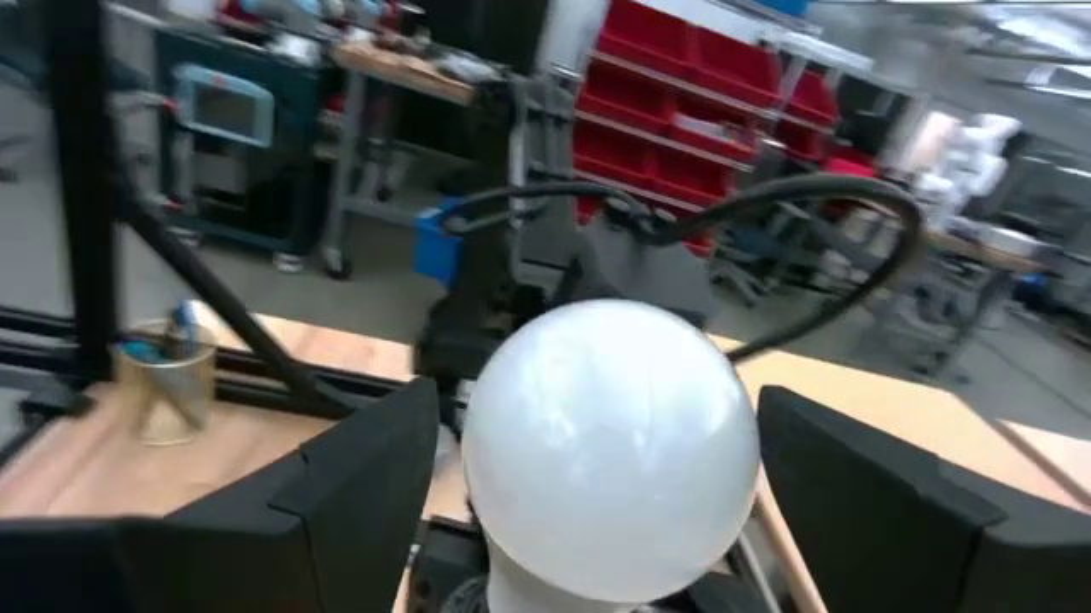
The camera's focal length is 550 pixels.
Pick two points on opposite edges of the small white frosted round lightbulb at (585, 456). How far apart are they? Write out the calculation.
Physical span ≈ 5.8 cm
Edge pixels: (461, 456), (759, 456)
Span in pixels = 759 − 461 = 298 px
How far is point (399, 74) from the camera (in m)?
2.090
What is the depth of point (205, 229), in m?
2.275
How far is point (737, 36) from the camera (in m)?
3.189
